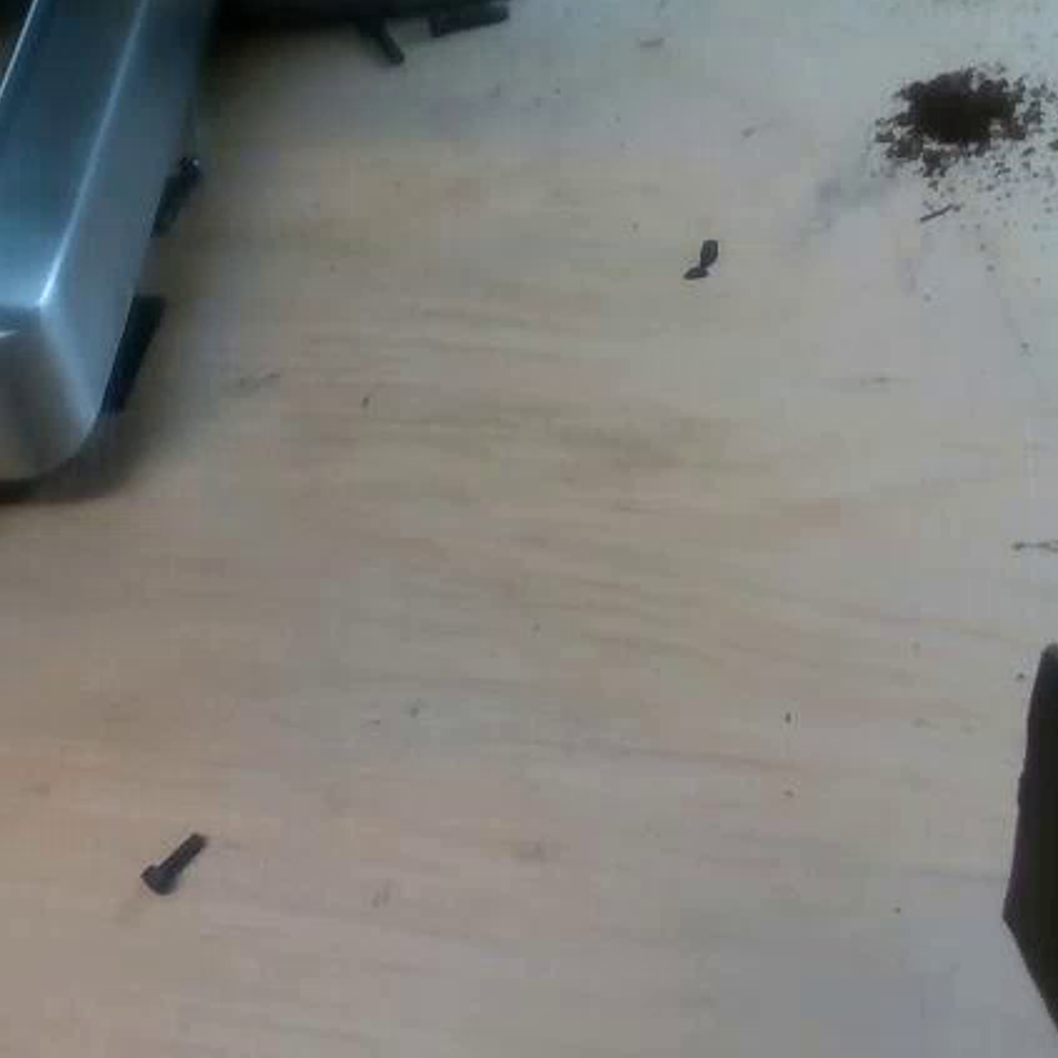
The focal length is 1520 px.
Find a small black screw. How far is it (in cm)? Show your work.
Position in the image: (171, 864)
Edges: (150, 890), (204, 835)
Size in the image = √((204 - 150)² + (890 - 835)²) = 77 px
Real size ≈ 1.4 cm
Depth = focal length × real size / size in the image = 1520 × 1.4 / 77 = 27.6 cm
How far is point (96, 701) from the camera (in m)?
0.33
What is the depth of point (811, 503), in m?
0.33
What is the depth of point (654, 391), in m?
0.35
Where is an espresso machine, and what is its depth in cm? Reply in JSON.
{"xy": [16, 283], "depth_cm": 32.1}
